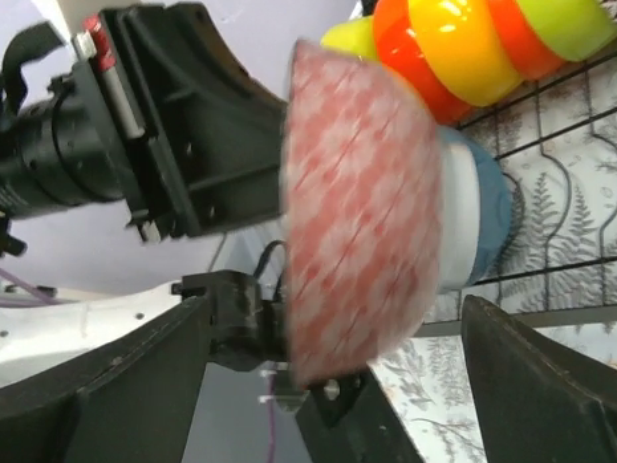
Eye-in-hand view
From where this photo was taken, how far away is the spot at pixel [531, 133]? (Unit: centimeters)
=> 37.4cm
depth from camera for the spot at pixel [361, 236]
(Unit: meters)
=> 0.133m
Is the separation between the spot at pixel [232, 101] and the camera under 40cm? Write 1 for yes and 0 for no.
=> 1
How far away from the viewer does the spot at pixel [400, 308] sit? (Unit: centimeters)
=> 14.3cm
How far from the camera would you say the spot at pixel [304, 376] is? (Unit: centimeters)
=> 14.4cm
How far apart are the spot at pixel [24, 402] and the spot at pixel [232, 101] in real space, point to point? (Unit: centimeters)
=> 16.4cm
